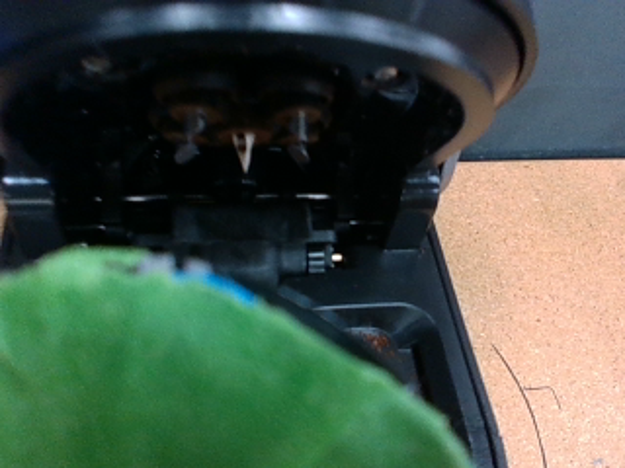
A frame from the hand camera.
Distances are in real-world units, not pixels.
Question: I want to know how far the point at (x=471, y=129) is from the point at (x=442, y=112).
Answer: It comes to 7 mm.

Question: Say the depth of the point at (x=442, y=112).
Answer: About 119 mm from the camera.

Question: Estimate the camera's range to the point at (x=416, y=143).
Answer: Estimated at 134 mm.

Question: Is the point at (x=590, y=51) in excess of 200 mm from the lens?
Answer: Yep.

